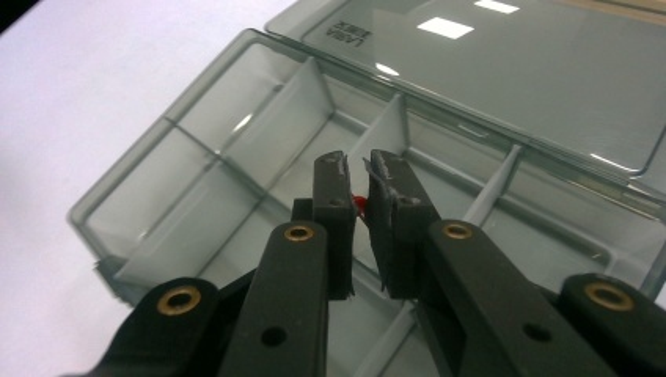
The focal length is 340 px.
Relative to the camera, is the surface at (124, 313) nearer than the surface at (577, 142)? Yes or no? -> no
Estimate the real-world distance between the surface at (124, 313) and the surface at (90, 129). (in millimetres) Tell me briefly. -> 148 mm or so.
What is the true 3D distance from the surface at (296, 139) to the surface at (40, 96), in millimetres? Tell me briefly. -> 258 mm or so.
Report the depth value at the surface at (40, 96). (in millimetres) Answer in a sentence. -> It's about 286 mm away.
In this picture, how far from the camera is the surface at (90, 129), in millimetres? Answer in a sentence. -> Its depth is about 249 mm.
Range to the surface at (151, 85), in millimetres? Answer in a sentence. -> I'd say 251 mm.
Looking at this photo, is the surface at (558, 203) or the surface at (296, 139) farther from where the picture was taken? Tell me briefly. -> The surface at (296, 139), by depth.
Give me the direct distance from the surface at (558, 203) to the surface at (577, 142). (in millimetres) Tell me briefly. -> Just about 32 mm.
